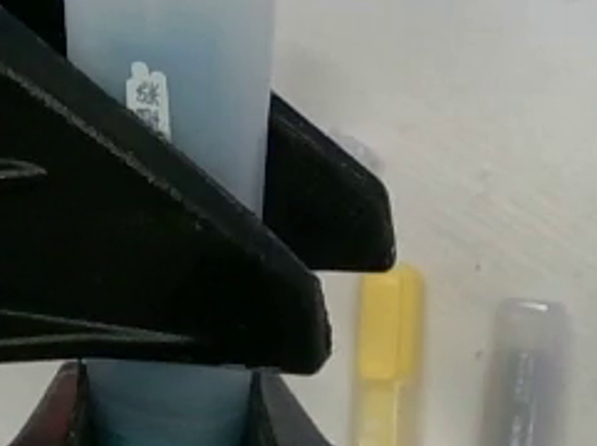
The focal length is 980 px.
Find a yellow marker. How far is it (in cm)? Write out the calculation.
Position in the image: (390, 296)
Opposite edges: (356, 381), (418, 384)
Apparent span = sqrt((418 - 356)^2 + (384 - 381)^2) = 62 px
Real span ≈ 2.2 cm
Distance from the camera = focal length * real span / apparent span = 980 * 2.2 / 62 = 34.8 cm
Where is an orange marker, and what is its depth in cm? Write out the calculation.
Position in the image: (521, 422)
Opposite edges: (483, 427), (556, 438)
Apparent span = sqrt((556 - 483)^2 + (438 - 427)^2) = 74 px
Real span ≈ 2.5 cm
Distance from the camera = focal length * real span / apparent span = 980 * 2.5 / 74 = 33.1 cm
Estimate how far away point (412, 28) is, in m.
0.400
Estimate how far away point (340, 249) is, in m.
0.123
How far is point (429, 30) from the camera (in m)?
0.397
